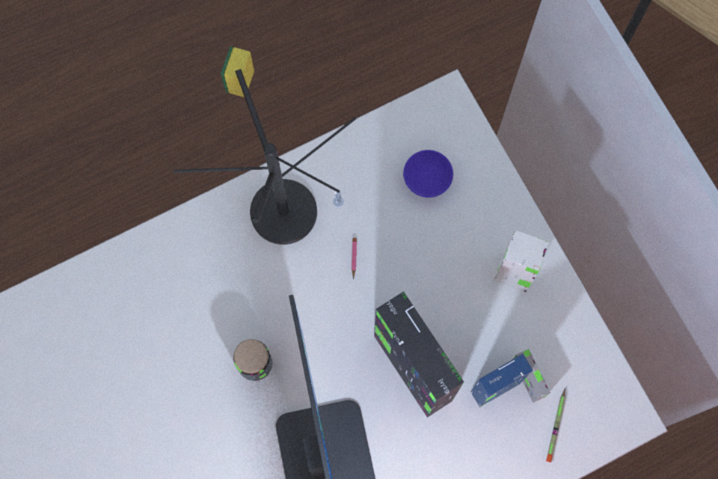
Of point x=315, y=404 and the pencil near x=354, y=256, the one in front from the camera's view is point x=315, y=404.
From the pencil near x=354, y=256 to the bowl near x=428, y=174 it is 23 cm.
By my estimate, the bowl near x=428, y=174 is 246 cm from the camera.
The estimated distance from the box near x=534, y=379 to point x=186, y=477 is 70 cm.
The box near x=534, y=379 is at a depth of 228 cm.
Comparing point x=149, y=181 and point x=351, y=218, the smaller distance from the camera belongs to point x=351, y=218.
The camera's distance to point x=186, y=477 comes out to 231 cm.
